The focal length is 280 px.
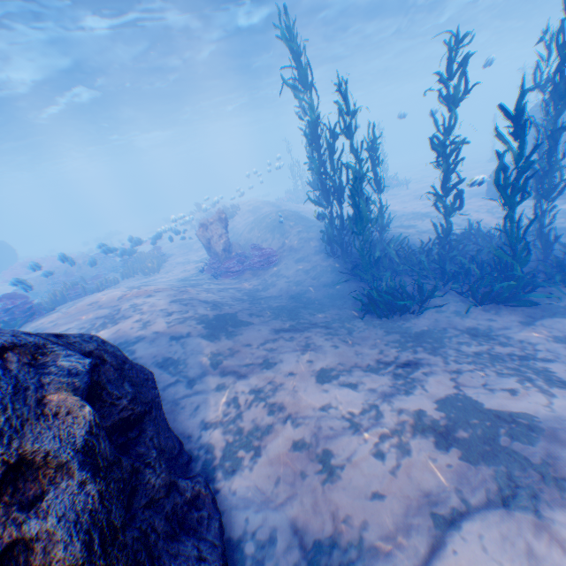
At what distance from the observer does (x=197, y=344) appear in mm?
5934

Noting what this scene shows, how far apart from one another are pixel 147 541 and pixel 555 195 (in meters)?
10.4

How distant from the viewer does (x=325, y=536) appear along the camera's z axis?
276 cm

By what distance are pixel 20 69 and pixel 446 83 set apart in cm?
2285

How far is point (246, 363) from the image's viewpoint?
5.35 meters

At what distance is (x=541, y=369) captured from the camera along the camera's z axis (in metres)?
4.52

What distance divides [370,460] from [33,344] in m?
3.52

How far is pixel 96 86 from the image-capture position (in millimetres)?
21266

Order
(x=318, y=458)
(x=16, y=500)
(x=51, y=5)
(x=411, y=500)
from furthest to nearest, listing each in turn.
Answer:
(x=51, y=5) > (x=318, y=458) > (x=411, y=500) > (x=16, y=500)

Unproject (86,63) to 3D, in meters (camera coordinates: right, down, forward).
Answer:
(-12.27, -13.70, 17.64)

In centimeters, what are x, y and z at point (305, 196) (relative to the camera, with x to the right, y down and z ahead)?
(235, -899, 2952)

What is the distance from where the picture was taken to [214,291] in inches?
405

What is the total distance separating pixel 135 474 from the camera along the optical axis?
2.57 m

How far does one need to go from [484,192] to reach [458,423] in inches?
750

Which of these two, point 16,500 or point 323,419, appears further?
point 323,419

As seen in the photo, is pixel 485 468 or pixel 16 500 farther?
pixel 485 468

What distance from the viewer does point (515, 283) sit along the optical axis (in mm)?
6520

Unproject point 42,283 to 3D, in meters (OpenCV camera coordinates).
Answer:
(-15.81, 0.03, 18.56)

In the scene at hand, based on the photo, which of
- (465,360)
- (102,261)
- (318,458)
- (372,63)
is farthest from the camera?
(372,63)

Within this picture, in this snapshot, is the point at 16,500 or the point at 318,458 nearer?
the point at 16,500

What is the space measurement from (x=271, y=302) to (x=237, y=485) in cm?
622

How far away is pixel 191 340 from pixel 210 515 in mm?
3491

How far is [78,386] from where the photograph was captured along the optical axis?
223cm
